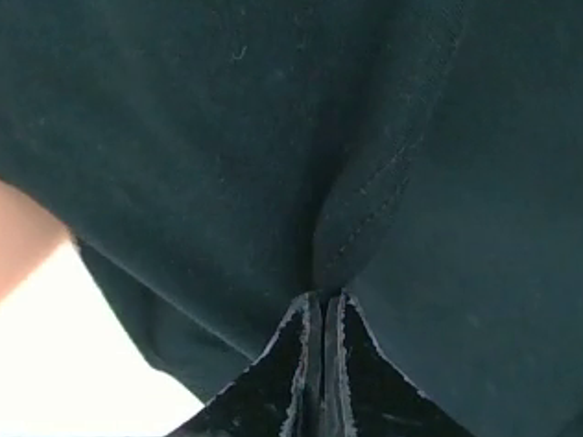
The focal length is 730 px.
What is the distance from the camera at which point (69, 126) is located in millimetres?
187

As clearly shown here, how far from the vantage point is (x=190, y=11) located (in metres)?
0.160

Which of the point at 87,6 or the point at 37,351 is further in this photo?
the point at 37,351

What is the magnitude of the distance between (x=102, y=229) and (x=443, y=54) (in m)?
0.102

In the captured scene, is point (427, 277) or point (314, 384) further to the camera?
point (427, 277)

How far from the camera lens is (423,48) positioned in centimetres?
14.7

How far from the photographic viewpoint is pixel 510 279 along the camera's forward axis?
0.608 ft

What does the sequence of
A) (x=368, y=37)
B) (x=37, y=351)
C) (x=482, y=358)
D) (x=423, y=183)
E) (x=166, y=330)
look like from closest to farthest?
(x=368, y=37) → (x=423, y=183) → (x=482, y=358) → (x=166, y=330) → (x=37, y=351)

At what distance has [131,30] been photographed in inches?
6.52

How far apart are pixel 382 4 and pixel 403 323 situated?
9.1cm

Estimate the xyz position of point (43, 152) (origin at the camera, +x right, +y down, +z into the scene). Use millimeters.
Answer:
(-65, -17, 193)

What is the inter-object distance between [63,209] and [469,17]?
0.118 m

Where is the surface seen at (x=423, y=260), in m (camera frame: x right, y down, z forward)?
(0.035, 0.011, 0.190)

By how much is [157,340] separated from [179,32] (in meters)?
0.111

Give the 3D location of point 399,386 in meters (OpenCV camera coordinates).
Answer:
(0.014, 0.022, 0.093)

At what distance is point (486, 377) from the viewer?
0.665ft

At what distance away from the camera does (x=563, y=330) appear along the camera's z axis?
0.188 metres

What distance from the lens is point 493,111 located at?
0.531ft

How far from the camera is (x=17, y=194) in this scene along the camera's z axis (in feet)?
0.697

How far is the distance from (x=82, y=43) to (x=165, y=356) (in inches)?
4.32

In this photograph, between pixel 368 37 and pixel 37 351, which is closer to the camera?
pixel 368 37

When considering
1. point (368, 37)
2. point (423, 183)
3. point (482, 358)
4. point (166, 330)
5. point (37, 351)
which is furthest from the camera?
point (37, 351)

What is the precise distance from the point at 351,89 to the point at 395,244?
4.9 centimetres
